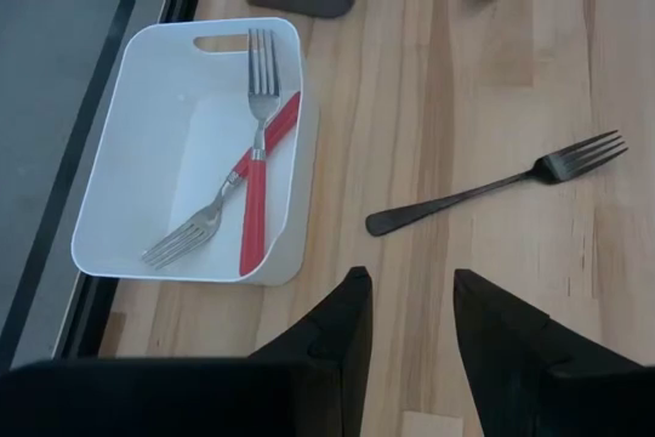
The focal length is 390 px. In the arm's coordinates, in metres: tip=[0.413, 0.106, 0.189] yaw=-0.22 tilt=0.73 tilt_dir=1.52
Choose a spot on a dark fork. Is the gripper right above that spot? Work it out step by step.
Dark fork: pixel (557, 168)
Where the gripper would land: (441, 341)
Offset right in the image: about 0.097 m
Offset up in the image: about 0.128 m
Image right, in the arm's axes = (cos(yaw), sin(yaw)) = (cos(-0.22), sin(-0.22)) = (0.976, -0.218)
Image up, in the arm's axes = (-sin(yaw), cos(yaw)) = (0.218, 0.976)
Move = offset right * image right + offset up * image up = 0.097 * (0.976, -0.218) + 0.128 * (0.218, 0.976) = (0.123, 0.104) m
Target = tip + move = (0.413, 0.106) + (0.123, 0.104) = (0.536, 0.210) m
Distance to move = sqrt(0.123^2 + 0.104^2) = 0.161 m
Lined up (within 0.02 m)? 0.161 >= 0.02, so no
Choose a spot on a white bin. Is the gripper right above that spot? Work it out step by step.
White bin: pixel (106, 182)
Where the gripper would land: (441, 341)
Offset right in the image: about -0.230 m
Offset up in the image: about 0.104 m
Image right, in the arm's axes = (cos(yaw), sin(yaw)) = (cos(-0.22), sin(-0.22)) = (0.976, -0.218)
Image up, in the arm's axes = (-sin(yaw), cos(yaw)) = (0.218, 0.976)
Move = offset right * image right + offset up * image up = -0.230 * (0.976, -0.218) + 0.104 * (0.218, 0.976) = (-0.202, 0.152) m
Target = tip + move = (0.413, 0.106) + (-0.202, 0.152) = (0.211, 0.258) m
Distance to move = sqrt((-0.202)^2 + 0.152^2) = 0.253 m
Lined up (within 0.02 m)? 0.253 >= 0.02, so no
